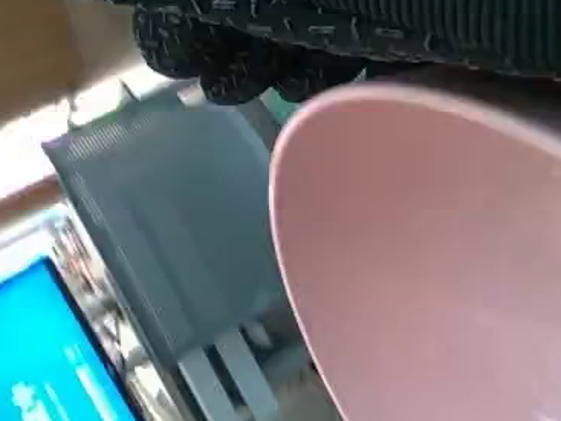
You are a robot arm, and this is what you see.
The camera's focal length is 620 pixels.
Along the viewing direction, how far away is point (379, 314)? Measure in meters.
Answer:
Somewhere near 0.14m.
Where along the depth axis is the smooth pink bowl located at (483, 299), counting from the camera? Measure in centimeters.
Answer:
About 13cm.
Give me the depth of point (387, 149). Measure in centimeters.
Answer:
Estimated at 10cm.
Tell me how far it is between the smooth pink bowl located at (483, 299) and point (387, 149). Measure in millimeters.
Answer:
About 47mm apart.
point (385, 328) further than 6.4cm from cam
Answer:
yep
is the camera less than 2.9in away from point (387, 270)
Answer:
nope
